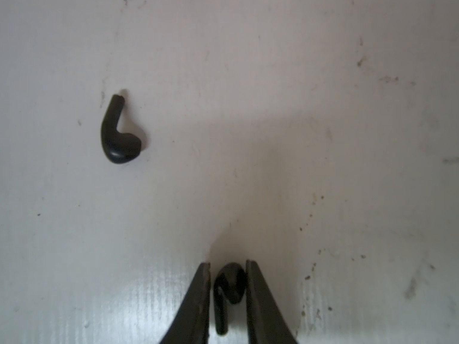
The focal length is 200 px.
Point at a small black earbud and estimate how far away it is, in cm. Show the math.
Location: (227, 290)
Edge pixels: (215, 320), (238, 264)
Span in pixels = √((238 − 215)² + (320 − 264)²) = 61 px
Physical span ≈ 2.8 cm
Distance from the camera = focal length × physical span ÷ span in pixels = 200 × 2.8 ÷ 61 = 9.2 cm
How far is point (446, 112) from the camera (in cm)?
9.4
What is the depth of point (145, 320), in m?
0.10
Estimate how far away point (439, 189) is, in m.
0.09
